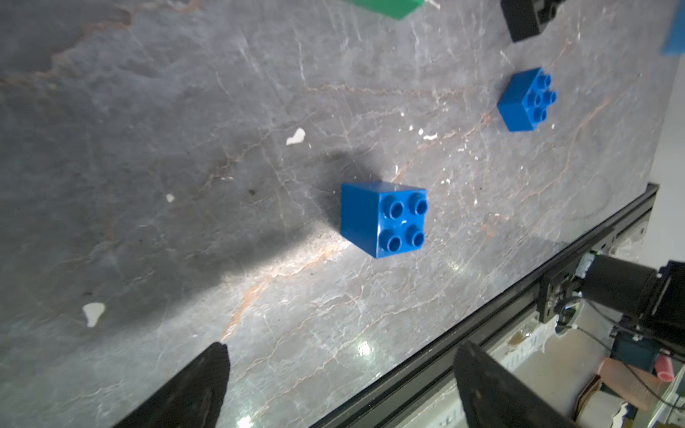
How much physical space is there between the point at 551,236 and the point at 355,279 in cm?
28.5

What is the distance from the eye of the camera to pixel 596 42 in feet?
0.807

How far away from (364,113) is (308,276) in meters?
0.098

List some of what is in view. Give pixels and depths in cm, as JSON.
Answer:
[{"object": "dark blue square brick", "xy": [383, 218], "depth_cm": 11.7}]

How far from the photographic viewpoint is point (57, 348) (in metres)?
0.099

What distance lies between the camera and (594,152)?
30.2cm

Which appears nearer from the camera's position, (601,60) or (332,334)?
(332,334)

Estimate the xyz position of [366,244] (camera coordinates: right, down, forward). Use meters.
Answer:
(0.014, 0.014, 0.126)

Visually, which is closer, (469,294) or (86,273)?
(86,273)

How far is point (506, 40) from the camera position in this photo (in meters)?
0.184

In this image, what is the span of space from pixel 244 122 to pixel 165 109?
0.101ft

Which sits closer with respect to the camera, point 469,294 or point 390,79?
point 390,79

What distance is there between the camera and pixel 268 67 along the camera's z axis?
4.46 inches

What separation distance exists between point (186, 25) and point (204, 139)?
41 mm

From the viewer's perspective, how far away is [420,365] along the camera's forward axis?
0.739ft

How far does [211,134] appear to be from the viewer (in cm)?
10.8

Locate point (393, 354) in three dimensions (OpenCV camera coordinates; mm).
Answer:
(46, 109, 202)

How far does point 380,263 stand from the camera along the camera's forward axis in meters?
0.173
